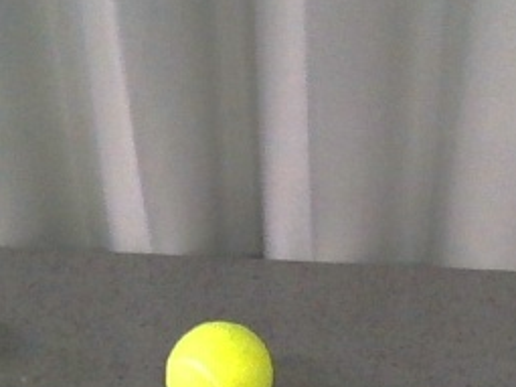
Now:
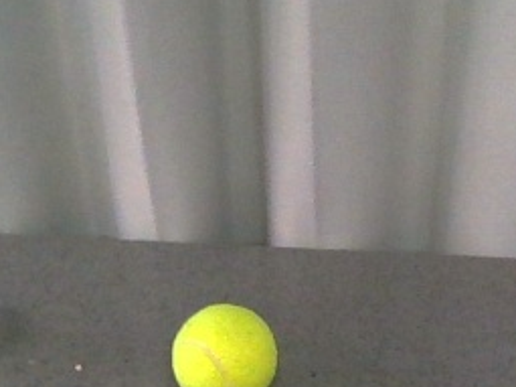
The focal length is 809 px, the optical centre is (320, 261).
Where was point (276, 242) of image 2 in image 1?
[271, 254]
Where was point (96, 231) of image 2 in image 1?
[89, 244]
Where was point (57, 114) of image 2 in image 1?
[50, 126]
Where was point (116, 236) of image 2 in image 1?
[110, 248]
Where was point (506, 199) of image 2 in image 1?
[504, 211]
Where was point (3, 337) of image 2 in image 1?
out of view
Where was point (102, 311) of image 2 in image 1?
[95, 325]
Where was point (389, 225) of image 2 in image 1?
[386, 237]
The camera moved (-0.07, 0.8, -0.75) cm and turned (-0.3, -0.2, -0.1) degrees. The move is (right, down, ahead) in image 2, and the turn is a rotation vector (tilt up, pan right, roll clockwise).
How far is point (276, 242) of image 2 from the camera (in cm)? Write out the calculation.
Same point in image 1: (271, 254)
Lens distortion: small
With the camera's turn undone = (271, 254) rotated by (0.3, 0.2, 0.1) degrees = (274, 250)
Shift in y = 250 - 242 = 8 px, too small to triangulate
Estimated depth ≈ 73.0 cm
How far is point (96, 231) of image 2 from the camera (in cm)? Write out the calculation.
Same point in image 1: (89, 244)
Lens distortion: small
With the camera's turn undone = (89, 244) rotated by (0.3, 0.2, 0.1) degrees = (92, 239)
Shift in y = 239 - 231 = 8 px, too small to triangulate
Estimated depth ≈ 75.4 cm
